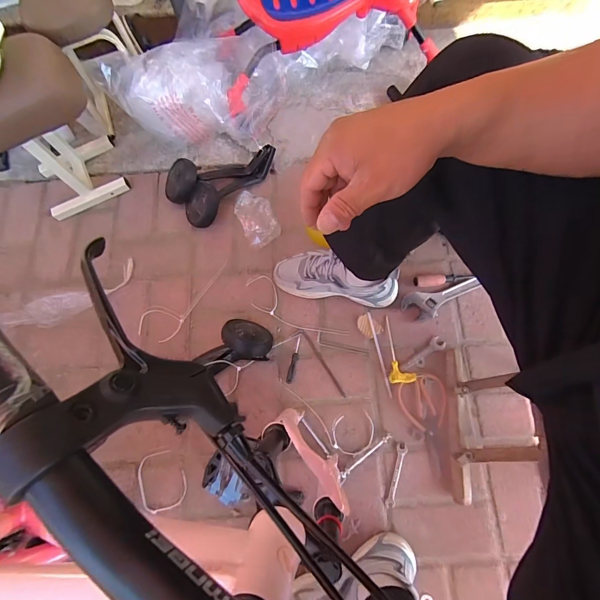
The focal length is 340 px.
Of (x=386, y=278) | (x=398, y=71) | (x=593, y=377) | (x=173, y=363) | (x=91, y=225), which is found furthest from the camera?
(x=398, y=71)

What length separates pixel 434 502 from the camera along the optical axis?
659mm

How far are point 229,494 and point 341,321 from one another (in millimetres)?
407

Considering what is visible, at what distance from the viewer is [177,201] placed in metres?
0.818

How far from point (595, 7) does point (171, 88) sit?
118.5 cm

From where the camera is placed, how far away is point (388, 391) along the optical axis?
725mm

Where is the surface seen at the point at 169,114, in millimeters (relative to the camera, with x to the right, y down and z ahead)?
(-294, -417, 758)

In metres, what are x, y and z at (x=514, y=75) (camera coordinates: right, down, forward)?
(0.173, -0.180, 0.273)

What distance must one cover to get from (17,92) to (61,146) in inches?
8.48

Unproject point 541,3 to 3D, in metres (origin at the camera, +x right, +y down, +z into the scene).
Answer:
(0.672, -0.825, 0.943)

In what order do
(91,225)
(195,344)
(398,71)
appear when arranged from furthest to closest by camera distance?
(398,71) → (91,225) → (195,344)

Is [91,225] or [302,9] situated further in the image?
[91,225]

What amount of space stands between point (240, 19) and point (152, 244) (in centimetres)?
58.8

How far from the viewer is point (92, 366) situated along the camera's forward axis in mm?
747

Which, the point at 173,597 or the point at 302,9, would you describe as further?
the point at 302,9

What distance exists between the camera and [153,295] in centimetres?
78.2

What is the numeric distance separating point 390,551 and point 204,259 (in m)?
0.701

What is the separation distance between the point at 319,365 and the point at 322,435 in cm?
14.1

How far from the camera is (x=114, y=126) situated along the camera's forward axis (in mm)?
916

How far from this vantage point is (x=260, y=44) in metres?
0.787

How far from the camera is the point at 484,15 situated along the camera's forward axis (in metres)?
0.973

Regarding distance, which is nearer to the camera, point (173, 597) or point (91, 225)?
point (173, 597)

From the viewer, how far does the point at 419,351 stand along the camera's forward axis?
0.729 meters
